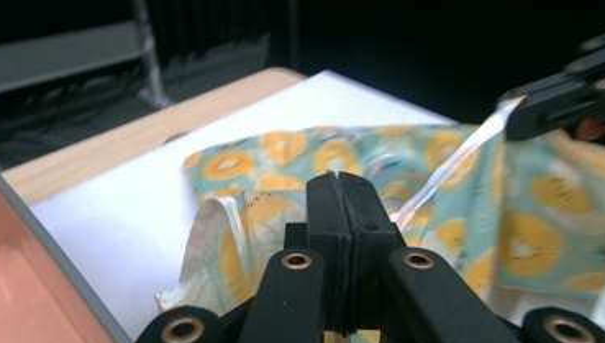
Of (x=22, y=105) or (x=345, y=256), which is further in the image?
(x=22, y=105)

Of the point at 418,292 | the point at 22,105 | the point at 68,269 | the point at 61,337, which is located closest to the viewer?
the point at 418,292

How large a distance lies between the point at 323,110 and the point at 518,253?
11.92 inches

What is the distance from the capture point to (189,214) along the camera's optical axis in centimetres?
31.1

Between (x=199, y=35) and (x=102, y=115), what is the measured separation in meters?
0.82

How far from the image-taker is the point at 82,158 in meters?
0.39

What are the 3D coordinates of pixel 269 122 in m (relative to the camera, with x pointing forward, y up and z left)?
(0.429, 0.059, 0.039)

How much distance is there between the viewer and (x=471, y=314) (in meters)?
0.05

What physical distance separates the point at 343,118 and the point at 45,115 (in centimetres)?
197.0

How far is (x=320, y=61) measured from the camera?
1115mm

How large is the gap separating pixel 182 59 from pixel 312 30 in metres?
1.47

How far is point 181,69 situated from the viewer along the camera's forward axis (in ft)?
7.71

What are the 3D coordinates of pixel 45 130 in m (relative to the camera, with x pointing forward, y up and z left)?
(1.741, 0.201, 1.261)

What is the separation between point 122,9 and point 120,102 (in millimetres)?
489

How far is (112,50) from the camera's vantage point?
1.91 meters

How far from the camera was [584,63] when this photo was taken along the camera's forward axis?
7.55 inches

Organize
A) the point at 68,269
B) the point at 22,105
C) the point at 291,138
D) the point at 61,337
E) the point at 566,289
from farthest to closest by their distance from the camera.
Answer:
the point at 22,105
the point at 291,138
the point at 61,337
the point at 566,289
the point at 68,269

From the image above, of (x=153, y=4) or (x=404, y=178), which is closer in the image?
(x=404, y=178)

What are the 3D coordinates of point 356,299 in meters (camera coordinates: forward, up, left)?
(0.077, -0.028, -0.012)

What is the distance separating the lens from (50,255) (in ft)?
0.55

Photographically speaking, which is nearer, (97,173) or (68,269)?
(68,269)

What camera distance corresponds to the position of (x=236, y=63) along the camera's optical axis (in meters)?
2.54

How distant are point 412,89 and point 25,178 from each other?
83.5 centimetres
